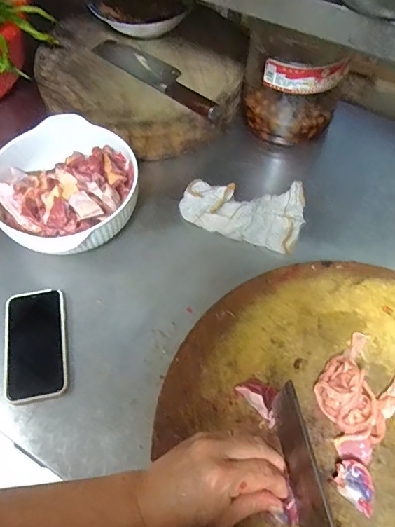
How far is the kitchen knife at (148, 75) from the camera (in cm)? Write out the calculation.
Edge pixels: (99, 44), (219, 114)
True span across the line of sight: about 24.5 cm
Span in pixels = sqrt((219 - 99)^2 + (114 - 44)^2) = 139 px
Focal length: about 420 px
Distance from the camera = focal length * true span / span in pixels = 420 * 24.5 / 139 = 74.0 cm
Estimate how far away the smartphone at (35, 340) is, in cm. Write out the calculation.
Edge pixels: (35, 291), (35, 401)
True span across the line of sight: about 15.1 cm
Span in pixels = 401 - 291 = 110 px
Distance from the camera = focal length * true span / span in pixels = 420 * 15.1 / 110 = 57.7 cm
